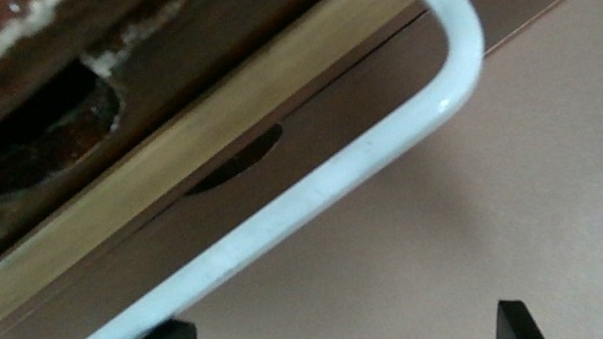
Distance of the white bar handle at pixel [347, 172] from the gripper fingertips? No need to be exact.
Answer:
7 centimeters
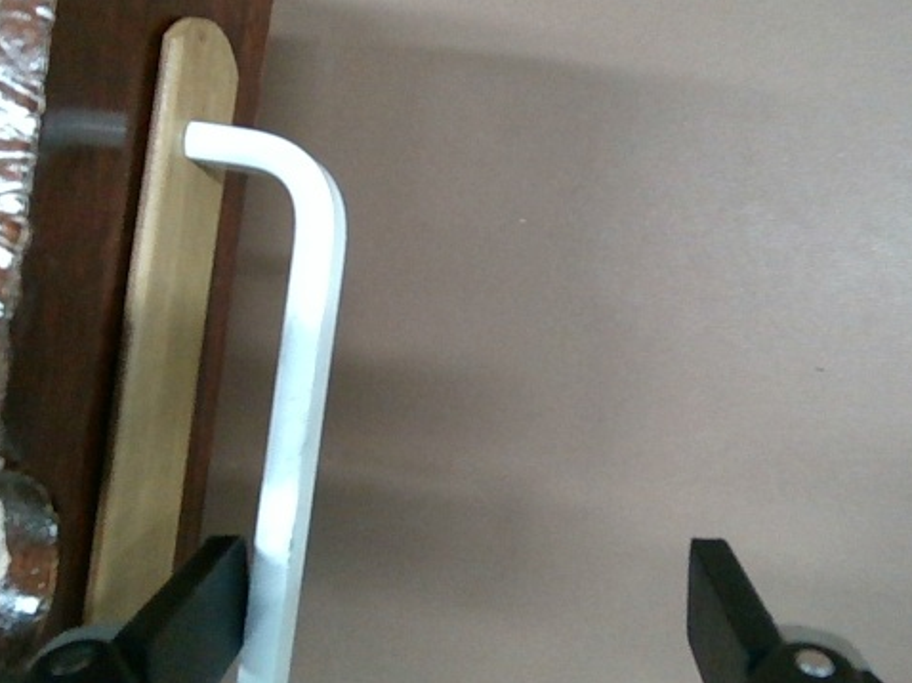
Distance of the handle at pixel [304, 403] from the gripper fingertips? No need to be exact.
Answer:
6 centimeters
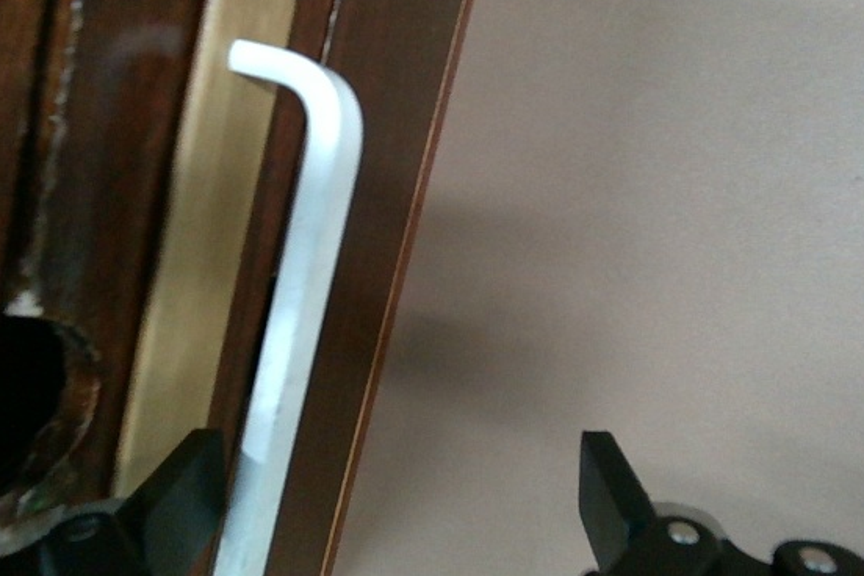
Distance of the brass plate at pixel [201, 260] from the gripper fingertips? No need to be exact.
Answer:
8 centimeters
